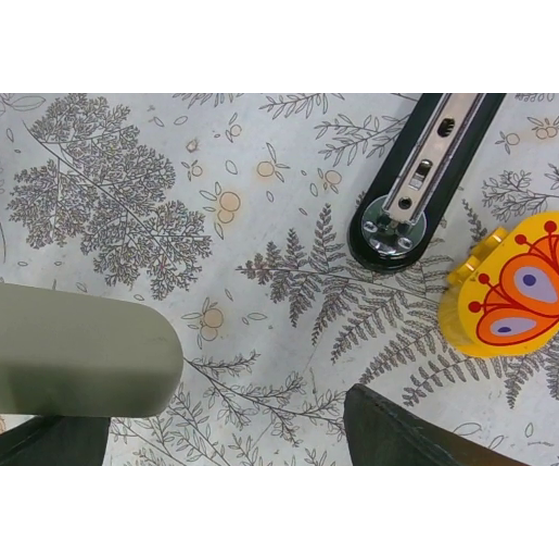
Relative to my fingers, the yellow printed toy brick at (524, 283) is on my right.
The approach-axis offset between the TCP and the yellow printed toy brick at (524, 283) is 5.2 cm.
